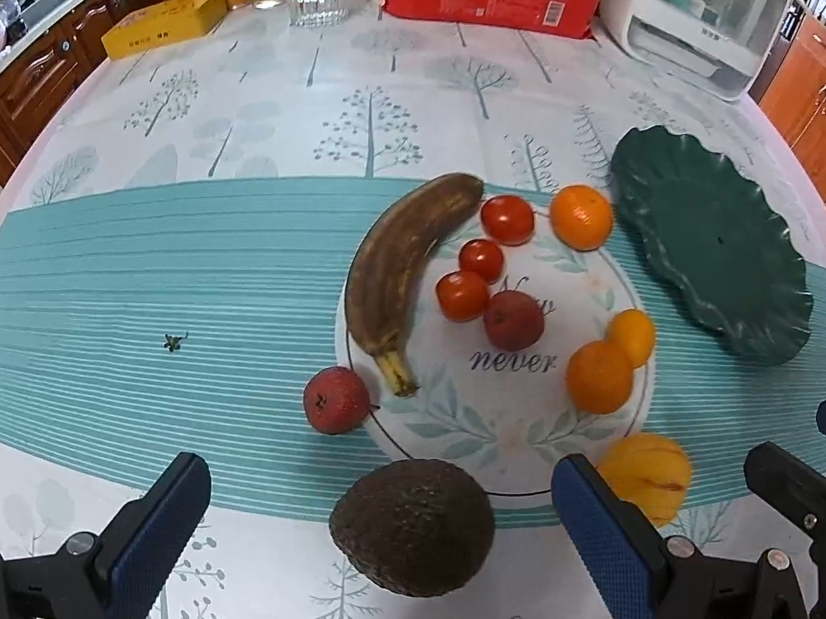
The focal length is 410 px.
Picture this frame reflected across its horizontal center line. On which side of the yellow-orange fruit near (649, 470), right or left, does the small red fruit near (336, 401) land? Left
If the image is given a quarter turn counterclockwise, would the brown banana near (399, 264) end up above or below the yellow-orange fruit near (649, 470)? Below
